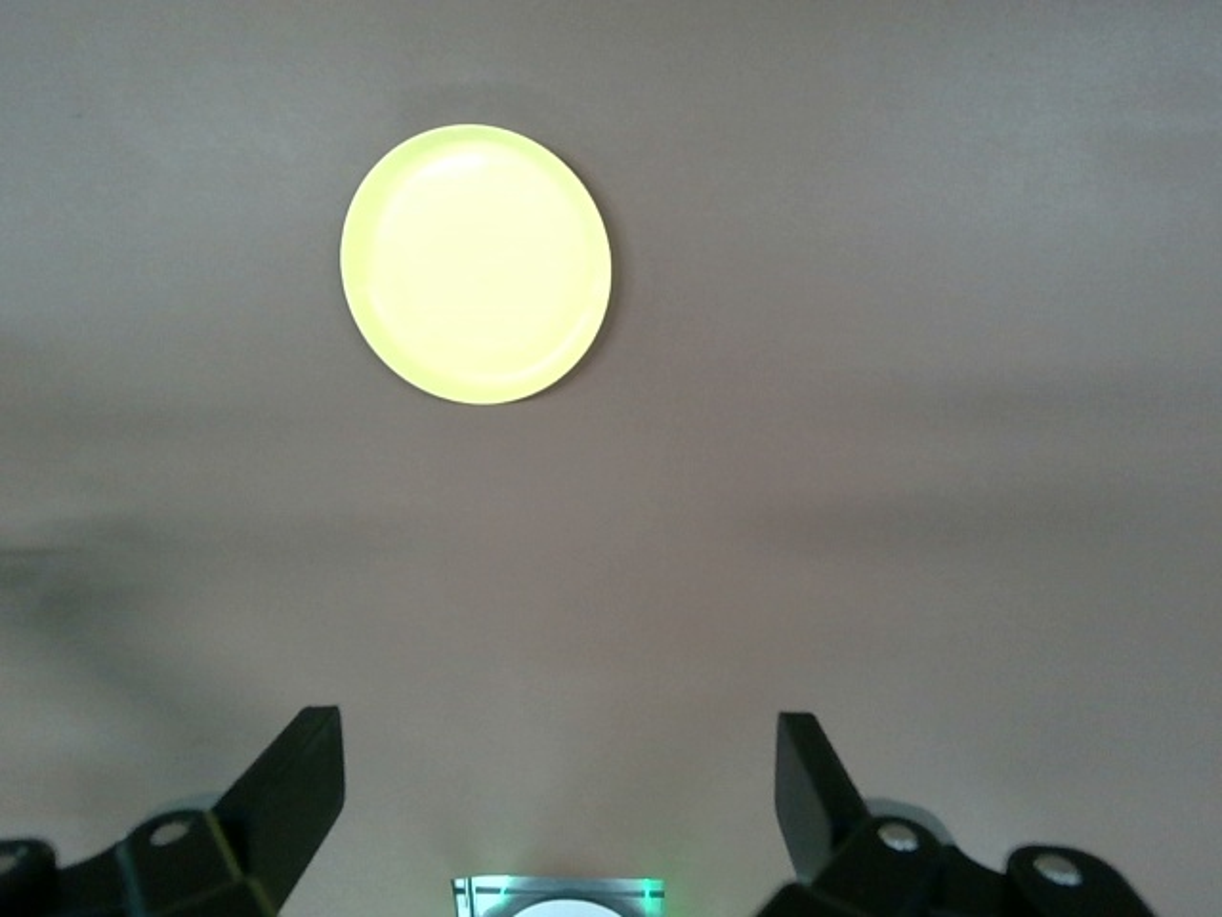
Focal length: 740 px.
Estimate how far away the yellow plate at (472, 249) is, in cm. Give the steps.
True span ≈ 18.6 cm
Edges: (475, 125), (475, 402)
Span in the image = 402 - 125 = 277 px
Depth = focal length * true span / span in the image = 740 * 18.6 / 277 = 49.7 cm
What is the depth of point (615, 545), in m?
0.578
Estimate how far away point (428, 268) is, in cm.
51.7
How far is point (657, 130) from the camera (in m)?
0.488
